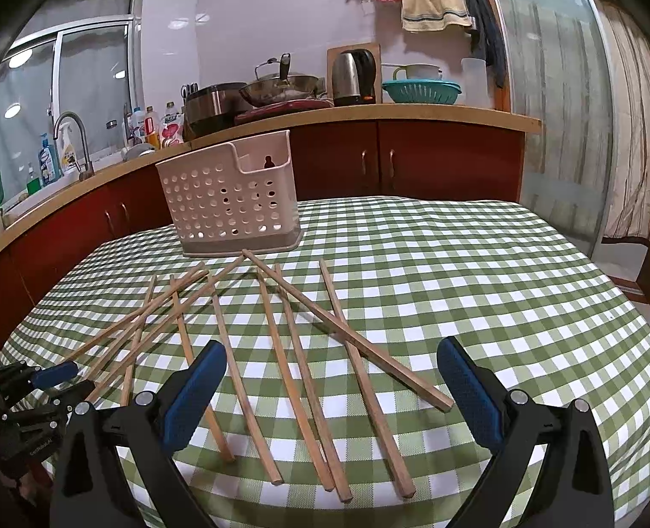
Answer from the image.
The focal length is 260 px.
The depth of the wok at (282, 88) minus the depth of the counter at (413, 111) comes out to 0.289 meters.
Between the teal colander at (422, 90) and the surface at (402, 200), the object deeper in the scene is the teal colander at (422, 90).
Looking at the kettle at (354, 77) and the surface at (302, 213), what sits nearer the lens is the surface at (302, 213).
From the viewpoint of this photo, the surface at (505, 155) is 0.470 meters away.
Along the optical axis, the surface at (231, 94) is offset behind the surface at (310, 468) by 0.795 meters.
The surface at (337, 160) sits 0.670 meters from the camera.
